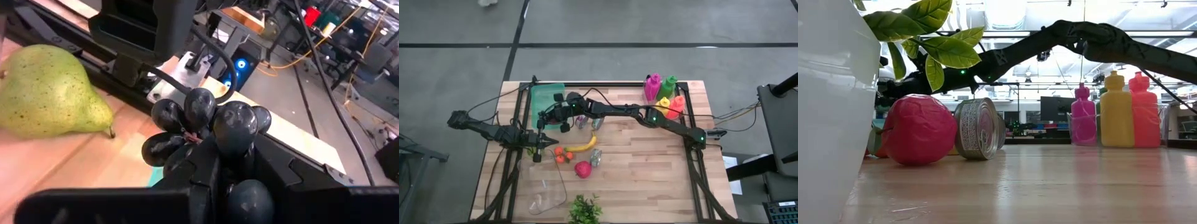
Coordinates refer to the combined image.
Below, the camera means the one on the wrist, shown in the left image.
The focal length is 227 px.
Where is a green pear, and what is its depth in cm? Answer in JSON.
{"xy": [44, 91], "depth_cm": 16.7}
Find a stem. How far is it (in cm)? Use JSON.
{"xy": [191, 136], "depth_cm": 11.6}
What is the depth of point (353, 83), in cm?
424.9
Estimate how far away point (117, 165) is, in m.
0.217
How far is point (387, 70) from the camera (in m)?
4.041
